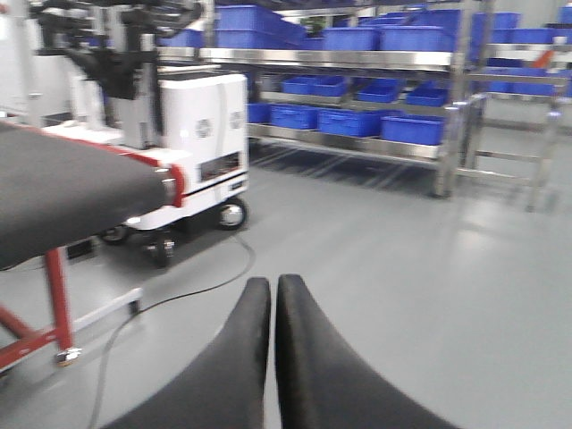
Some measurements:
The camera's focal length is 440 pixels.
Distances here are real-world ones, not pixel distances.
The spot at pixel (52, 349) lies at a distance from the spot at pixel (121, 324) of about 0.8 feet.
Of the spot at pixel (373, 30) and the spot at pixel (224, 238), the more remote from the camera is the spot at pixel (373, 30).
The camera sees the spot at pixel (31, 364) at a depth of 4.7 feet.
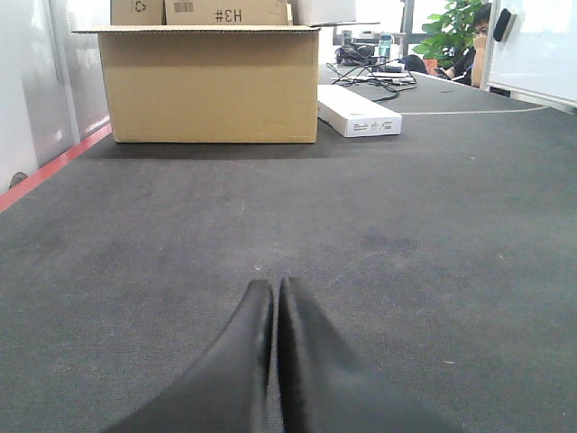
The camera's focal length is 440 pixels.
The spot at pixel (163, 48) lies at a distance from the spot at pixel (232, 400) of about 3.1 feet.
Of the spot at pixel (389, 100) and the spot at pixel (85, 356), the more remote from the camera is the spot at pixel (389, 100).
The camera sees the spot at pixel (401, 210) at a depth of 2.1 feet.
